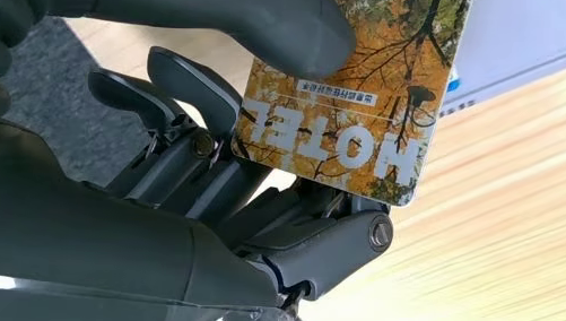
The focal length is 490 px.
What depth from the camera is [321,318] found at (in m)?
0.270

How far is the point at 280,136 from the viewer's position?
0.478 ft

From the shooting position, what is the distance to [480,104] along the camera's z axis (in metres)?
0.193

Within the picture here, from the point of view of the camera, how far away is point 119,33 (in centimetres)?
20.9
